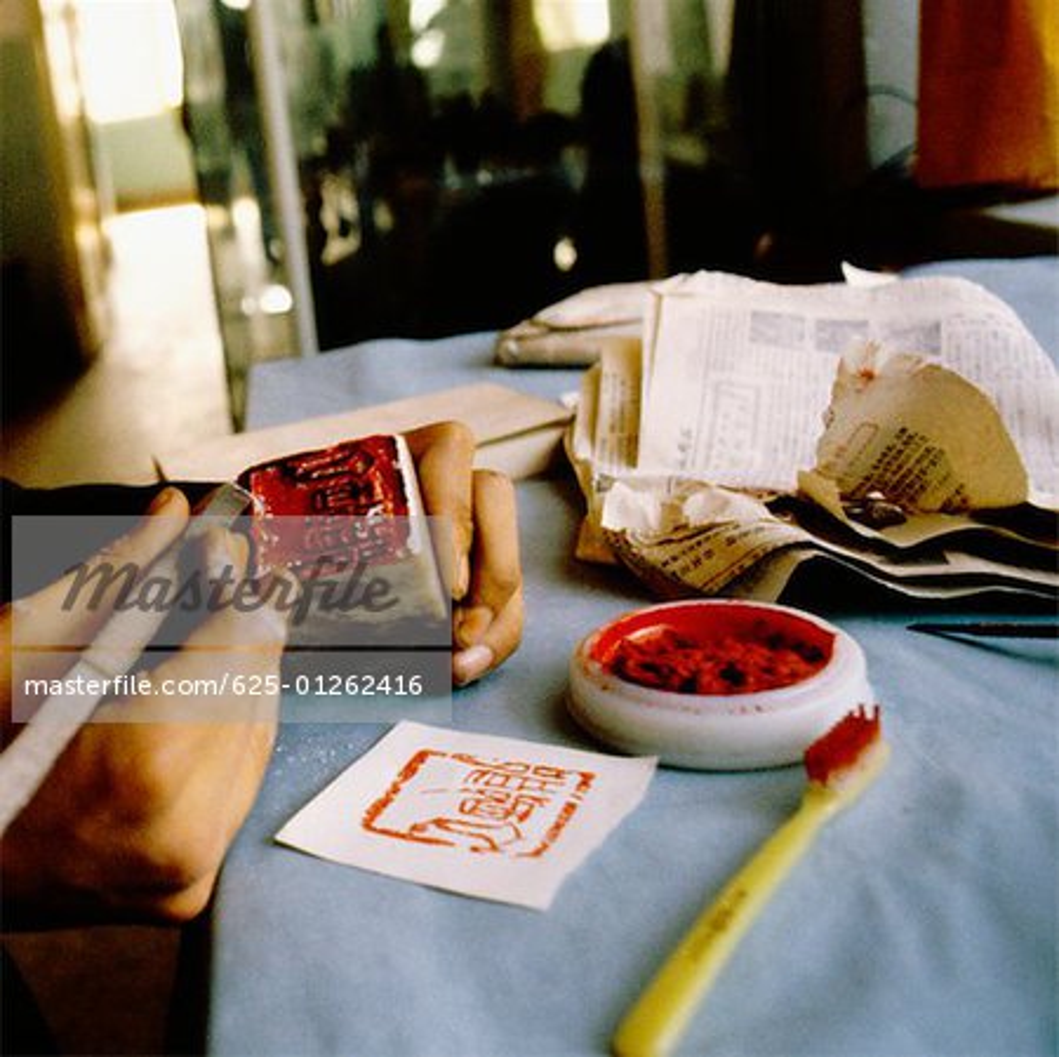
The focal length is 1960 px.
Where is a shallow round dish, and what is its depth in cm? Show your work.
Position in the image: (716, 714)
Opposite edges: (570, 693), (869, 686)
Apparent span = sqrt((869 - 570)^2 + (693 - 686)^2) = 299 px
Actual span ≈ 8.1 cm
Depth = focal length * actual span / apparent span = 1960 * 8.1 / 299 = 53.1 cm
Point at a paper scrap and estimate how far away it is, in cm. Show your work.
Position in the image: (469, 810)
Opposite edges: (281, 829), (638, 801)
Apparent span = sqrt((638 - 281)^2 + (829 - 801)^2) = 358 px
Actual span ≈ 9.5 cm
Depth = focal length * actual span / apparent span = 1960 * 9.5 / 358 = 52.0 cm
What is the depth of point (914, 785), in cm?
51.3
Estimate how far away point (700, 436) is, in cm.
76.6
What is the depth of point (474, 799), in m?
0.52
